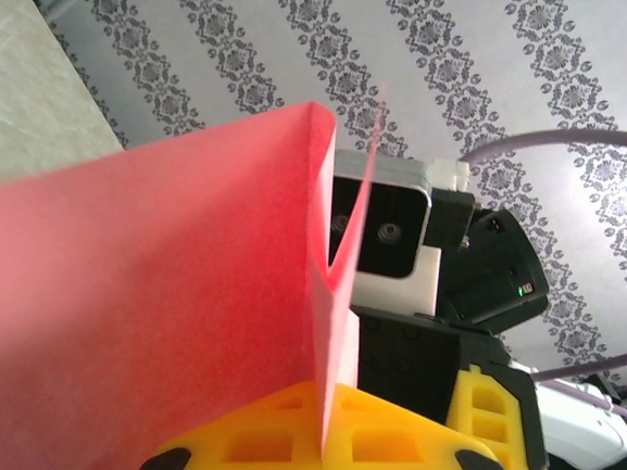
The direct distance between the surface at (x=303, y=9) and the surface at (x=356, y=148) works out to 0.217 metres.
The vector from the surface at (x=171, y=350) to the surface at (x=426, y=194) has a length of 0.097 metres.
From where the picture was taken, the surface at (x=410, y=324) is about 0.160 metres away.
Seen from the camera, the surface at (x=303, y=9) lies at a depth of 0.637 metres.
